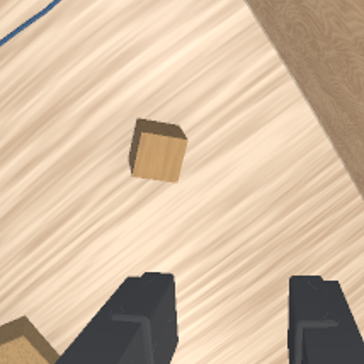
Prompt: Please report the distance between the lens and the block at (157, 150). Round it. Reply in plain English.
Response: From where the picture was taken, the block at (157, 150) is about 25 cm away.

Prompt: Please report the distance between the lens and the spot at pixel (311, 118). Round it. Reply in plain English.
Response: From where the picture was taken, the spot at pixel (311, 118) is about 30 cm away.

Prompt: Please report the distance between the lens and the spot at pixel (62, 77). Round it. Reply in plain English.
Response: From where the picture was taken, the spot at pixel (62, 77) is about 25 cm away.

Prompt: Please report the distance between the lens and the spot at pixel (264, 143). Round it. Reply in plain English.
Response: From where the picture was taken, the spot at pixel (264, 143) is about 30 cm away.

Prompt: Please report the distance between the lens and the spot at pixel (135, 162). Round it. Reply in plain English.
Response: From where the picture was taken, the spot at pixel (135, 162) is about 25 cm away.

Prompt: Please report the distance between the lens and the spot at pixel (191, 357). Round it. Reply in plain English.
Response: From where the picture was taken, the spot at pixel (191, 357) is about 37 cm away.

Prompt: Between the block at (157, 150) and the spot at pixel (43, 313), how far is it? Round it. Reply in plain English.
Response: The block at (157, 150) lies at a distance from the spot at pixel (43, 313) of about 16 cm.

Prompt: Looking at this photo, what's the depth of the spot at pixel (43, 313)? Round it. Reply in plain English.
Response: In camera coordinates, the spot at pixel (43, 313) has a depth of 32 cm.

